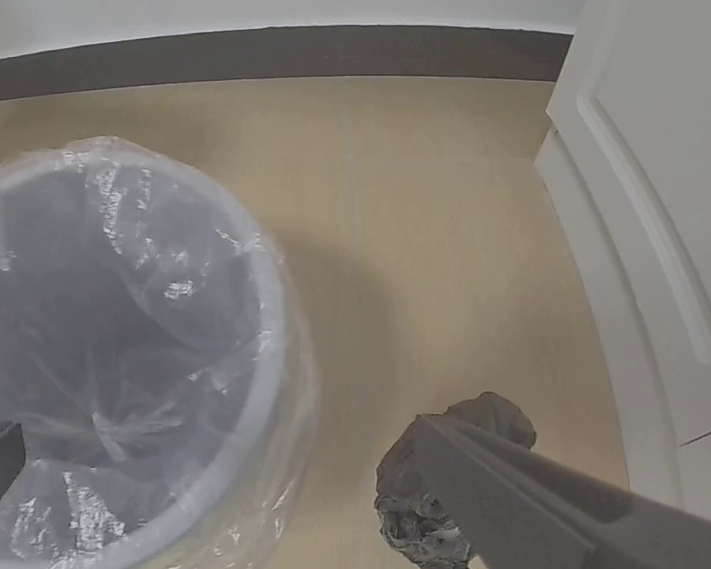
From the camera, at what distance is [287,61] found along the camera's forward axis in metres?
0.63

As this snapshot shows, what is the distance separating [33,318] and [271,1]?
55.7 centimetres

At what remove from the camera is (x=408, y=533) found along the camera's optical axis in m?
0.25

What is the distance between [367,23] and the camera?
0.59 m

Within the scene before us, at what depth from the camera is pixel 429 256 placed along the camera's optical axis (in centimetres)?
50.0

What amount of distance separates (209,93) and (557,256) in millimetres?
563

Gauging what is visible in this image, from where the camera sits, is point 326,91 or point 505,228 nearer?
point 505,228

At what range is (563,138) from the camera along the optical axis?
486mm

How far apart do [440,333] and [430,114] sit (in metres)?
0.35

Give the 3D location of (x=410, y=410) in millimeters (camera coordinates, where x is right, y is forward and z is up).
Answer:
(54, 410, -116)

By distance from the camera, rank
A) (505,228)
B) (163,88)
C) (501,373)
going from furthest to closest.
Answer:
(163,88), (505,228), (501,373)

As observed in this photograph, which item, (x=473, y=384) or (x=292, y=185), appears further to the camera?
(x=292, y=185)

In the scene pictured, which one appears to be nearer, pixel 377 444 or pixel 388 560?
pixel 388 560

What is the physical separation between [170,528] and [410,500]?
150 millimetres

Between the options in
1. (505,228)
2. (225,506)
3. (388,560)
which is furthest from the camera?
(505,228)

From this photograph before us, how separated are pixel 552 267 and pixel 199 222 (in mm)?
427

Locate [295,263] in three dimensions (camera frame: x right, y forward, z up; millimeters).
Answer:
(-65, 477, 23)

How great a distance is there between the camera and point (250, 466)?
5.93 inches

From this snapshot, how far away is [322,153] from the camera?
22.49 inches

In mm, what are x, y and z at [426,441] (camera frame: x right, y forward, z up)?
(18, 106, -38)

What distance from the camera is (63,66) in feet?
1.84

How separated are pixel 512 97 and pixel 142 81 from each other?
2.077ft

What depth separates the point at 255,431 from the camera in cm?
15.0
